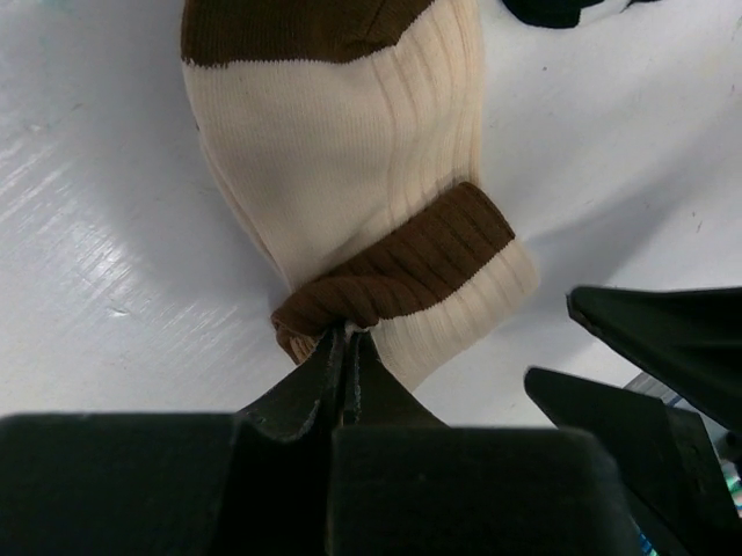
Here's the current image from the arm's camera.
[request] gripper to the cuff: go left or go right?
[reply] Right.
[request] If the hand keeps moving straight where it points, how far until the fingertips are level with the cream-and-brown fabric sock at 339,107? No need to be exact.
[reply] Roughly 1 in.
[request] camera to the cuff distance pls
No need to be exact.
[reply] Roughly 6 in.
